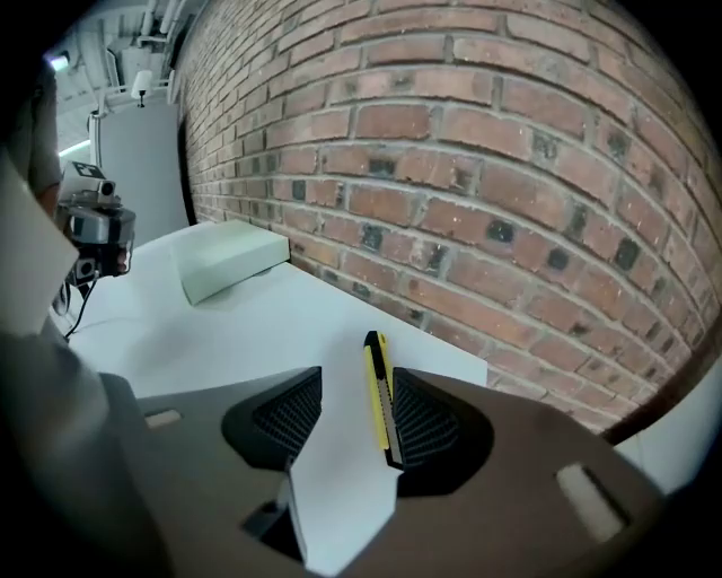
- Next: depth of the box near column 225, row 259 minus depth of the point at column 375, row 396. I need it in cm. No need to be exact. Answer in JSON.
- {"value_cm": 10}
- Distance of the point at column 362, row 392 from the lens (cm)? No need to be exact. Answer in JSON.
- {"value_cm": 18}
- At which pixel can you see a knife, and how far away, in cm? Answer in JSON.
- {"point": [378, 388], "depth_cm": 17}
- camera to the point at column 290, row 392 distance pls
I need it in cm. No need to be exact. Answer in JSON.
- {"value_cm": 6}
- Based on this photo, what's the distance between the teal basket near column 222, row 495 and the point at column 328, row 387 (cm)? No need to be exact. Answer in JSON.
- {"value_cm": null}
